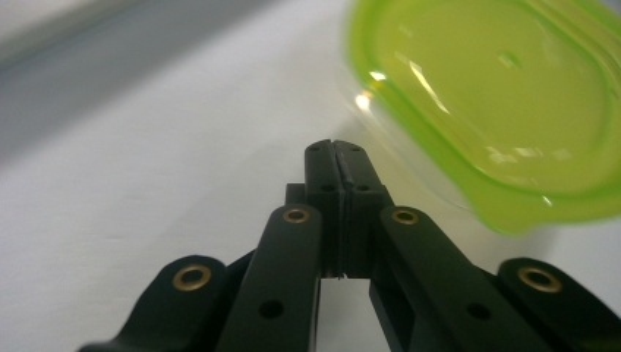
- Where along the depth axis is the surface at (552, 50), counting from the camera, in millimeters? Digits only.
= 183
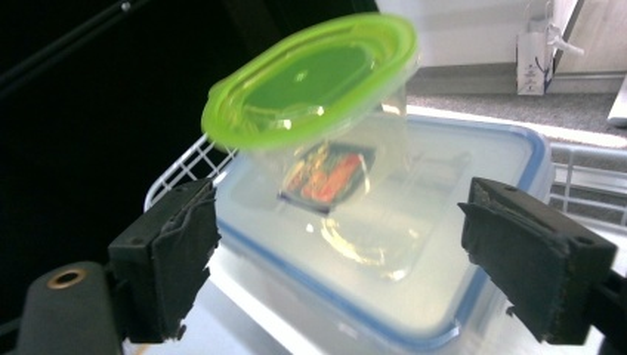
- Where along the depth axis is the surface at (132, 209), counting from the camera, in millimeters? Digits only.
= 1152
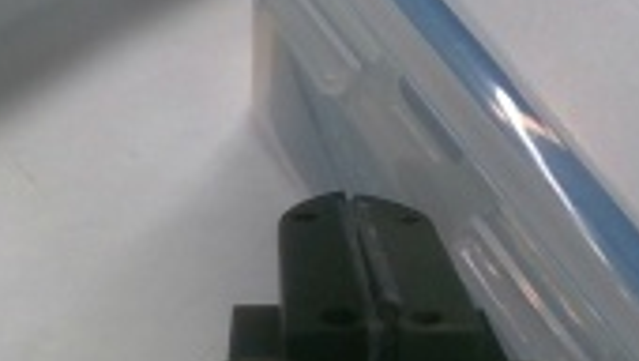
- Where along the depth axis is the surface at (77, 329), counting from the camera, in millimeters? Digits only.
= 140
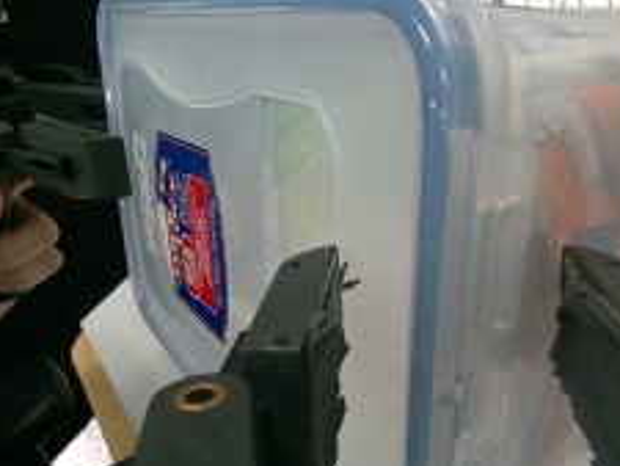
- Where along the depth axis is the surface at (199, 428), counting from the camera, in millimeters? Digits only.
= 63
